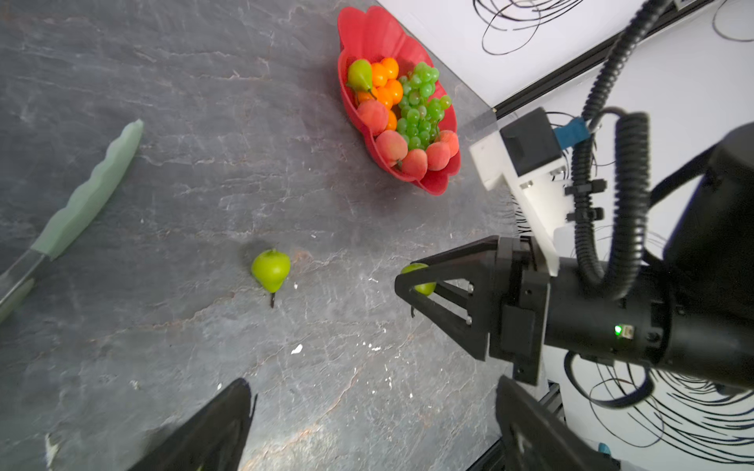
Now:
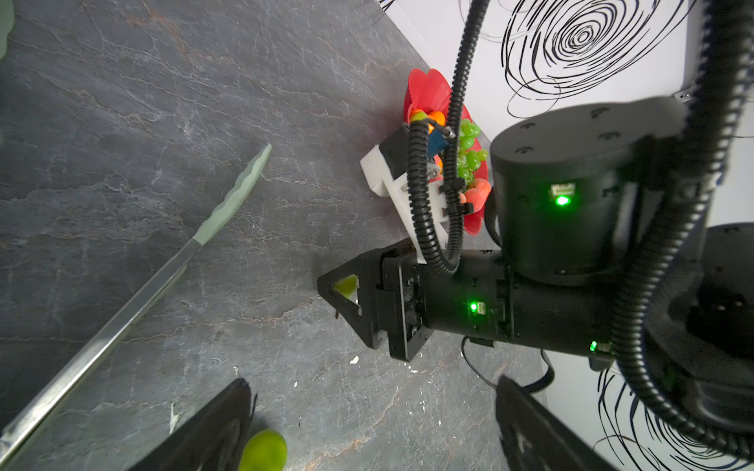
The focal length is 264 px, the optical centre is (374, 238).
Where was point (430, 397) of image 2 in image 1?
[398, 371]
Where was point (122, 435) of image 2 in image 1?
out of view
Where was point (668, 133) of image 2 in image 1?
moved
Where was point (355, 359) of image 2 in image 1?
[297, 348]
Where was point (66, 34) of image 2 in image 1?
out of view
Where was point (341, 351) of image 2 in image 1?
[278, 342]
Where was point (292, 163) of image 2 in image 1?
[191, 140]
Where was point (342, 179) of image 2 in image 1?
[266, 152]
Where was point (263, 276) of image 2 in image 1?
[163, 276]
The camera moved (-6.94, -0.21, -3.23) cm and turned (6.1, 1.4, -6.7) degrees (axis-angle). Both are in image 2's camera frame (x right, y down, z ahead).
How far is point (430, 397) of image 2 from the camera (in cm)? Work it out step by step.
Same point in image 1: (398, 371)
Lens distortion: small, but non-square pixels can throw off triangulation
Estimated depth ≈ 33.5 cm
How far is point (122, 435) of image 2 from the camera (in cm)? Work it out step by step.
Same point in image 1: out of view, so can't triangulate
Estimated depth ≈ 14.4 cm
